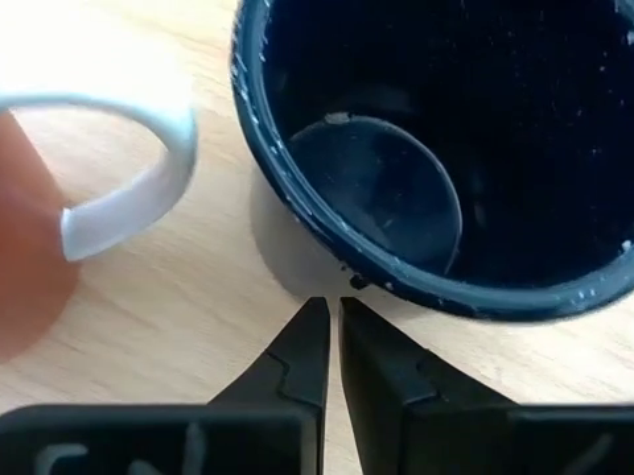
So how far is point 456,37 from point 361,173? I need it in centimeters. 5.4 cm.
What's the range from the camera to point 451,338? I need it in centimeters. 16.8 cm.
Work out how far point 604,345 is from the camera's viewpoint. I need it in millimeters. 179 mm.
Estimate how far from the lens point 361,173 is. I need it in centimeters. 16.1 cm.
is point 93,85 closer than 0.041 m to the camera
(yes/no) No.
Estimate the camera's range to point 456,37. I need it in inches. 5.1 in.
